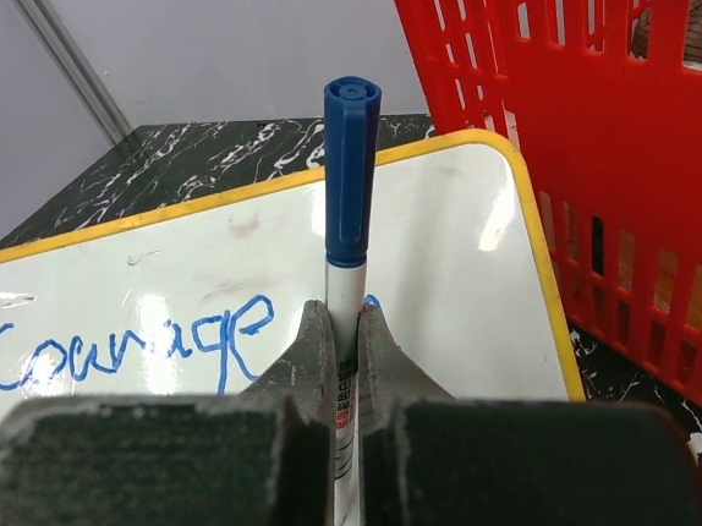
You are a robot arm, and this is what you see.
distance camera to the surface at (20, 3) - 24.6 in
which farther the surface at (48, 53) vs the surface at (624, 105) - the surface at (48, 53)
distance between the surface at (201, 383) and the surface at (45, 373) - 2.9 in
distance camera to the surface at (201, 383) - 7.8 in
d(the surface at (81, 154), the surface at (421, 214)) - 27.8 in
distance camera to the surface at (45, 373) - 8.2 in
